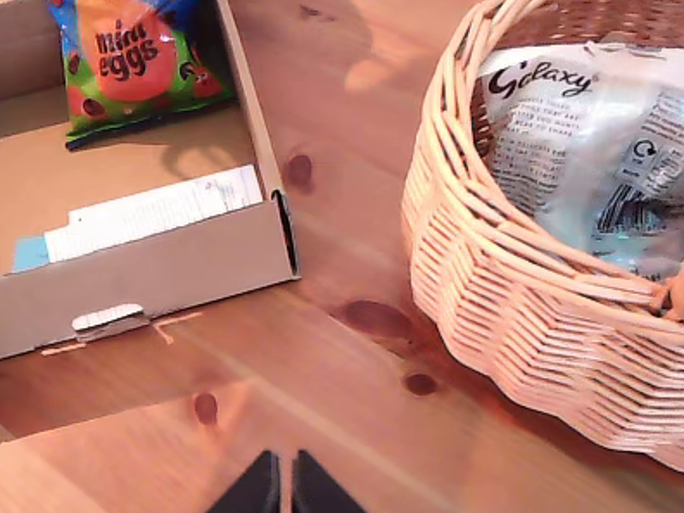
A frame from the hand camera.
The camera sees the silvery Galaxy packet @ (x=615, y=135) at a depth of 12.0 inches.
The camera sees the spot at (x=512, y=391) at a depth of 12.7 inches.
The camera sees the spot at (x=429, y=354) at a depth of 14.7 inches.
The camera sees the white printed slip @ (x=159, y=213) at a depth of 17.0 inches.
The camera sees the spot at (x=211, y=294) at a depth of 15.1 inches.
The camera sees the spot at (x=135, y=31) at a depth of 17.1 inches.
